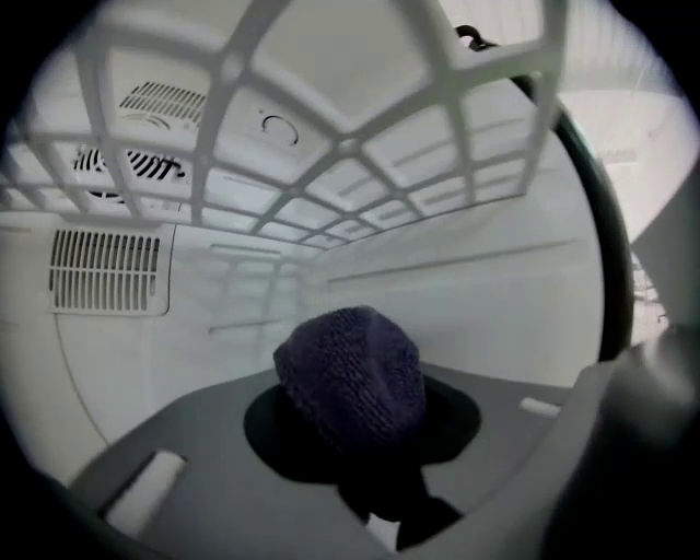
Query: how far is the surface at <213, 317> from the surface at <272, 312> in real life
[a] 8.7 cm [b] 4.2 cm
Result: b
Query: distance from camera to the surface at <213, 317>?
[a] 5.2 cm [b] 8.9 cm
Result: b
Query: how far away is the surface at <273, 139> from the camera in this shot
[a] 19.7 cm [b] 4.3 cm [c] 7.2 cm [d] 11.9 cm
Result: d
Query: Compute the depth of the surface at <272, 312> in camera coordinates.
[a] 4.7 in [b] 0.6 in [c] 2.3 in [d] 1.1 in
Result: a
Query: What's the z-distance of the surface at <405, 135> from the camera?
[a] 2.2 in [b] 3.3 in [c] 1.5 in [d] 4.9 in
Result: b
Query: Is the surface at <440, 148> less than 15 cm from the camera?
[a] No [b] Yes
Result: b
